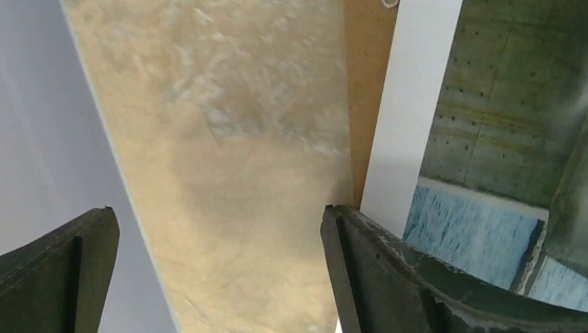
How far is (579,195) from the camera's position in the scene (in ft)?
0.40

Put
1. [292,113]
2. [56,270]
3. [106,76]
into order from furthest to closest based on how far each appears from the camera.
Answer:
[106,76]
[292,113]
[56,270]

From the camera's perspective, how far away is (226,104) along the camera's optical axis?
15.2 centimetres

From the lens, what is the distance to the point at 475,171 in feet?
0.42

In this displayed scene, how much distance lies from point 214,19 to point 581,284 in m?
0.13

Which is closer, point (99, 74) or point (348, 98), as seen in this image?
point (348, 98)

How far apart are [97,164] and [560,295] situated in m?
0.18

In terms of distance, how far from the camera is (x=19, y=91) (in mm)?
184

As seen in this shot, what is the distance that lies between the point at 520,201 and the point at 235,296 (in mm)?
117

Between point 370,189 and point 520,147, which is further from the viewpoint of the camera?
point 370,189

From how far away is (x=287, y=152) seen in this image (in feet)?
0.50

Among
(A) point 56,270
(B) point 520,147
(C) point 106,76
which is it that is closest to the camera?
(A) point 56,270

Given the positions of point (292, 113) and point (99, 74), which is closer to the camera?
point (292, 113)

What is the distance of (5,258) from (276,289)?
10.9cm

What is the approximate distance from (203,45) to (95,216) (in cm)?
6.4

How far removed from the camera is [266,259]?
176mm

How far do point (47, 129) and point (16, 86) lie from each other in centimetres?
2.3

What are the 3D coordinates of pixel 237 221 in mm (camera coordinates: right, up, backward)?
(-22, -21, -173)

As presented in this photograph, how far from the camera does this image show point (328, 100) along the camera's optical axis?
137 millimetres

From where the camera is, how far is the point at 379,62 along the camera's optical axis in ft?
0.41

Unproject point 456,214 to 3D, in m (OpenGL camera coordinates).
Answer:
(0.046, -0.014, -0.137)

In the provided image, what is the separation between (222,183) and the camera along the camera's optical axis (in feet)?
0.55

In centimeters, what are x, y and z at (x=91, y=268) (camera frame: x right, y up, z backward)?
(-5.5, -2.8, -11.9)
